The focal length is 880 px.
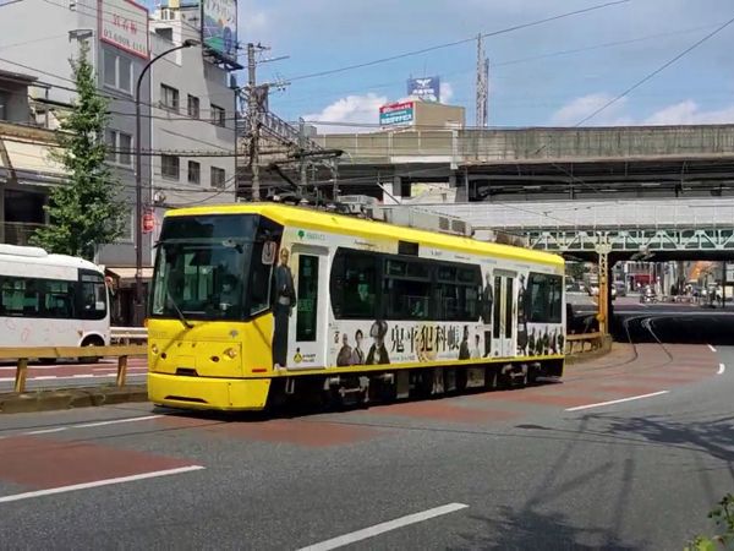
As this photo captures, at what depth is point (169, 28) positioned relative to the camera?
48887 mm

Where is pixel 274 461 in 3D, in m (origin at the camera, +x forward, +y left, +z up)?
(9.71, 1.02, -2.05)

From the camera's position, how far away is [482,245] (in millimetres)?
18974

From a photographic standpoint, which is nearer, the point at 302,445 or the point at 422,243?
the point at 302,445

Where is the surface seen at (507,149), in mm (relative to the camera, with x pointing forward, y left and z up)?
(58381, -9281, 8313)

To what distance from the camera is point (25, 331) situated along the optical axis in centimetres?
2498

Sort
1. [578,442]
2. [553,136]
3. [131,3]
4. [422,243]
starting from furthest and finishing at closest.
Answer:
[553,136] → [131,3] → [422,243] → [578,442]

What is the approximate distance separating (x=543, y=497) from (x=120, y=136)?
3469 cm

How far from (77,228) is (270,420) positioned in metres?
19.7

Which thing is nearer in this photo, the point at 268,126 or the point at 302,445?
the point at 302,445

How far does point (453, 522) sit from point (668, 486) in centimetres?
311

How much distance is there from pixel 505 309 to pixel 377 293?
5.15 meters

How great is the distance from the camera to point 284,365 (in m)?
13.1

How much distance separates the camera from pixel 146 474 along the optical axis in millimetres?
8662

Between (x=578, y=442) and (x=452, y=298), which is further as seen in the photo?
(x=452, y=298)

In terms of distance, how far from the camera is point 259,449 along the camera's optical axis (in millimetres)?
10438

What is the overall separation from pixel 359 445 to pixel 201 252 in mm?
4044

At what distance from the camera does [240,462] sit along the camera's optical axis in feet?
31.3

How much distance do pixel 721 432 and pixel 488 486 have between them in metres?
6.48

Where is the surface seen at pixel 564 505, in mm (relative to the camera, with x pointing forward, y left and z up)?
(8068, -1807, -2099)

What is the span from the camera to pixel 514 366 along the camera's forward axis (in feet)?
66.9

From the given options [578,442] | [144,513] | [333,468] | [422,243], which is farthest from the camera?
[422,243]

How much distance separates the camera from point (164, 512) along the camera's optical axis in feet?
23.4
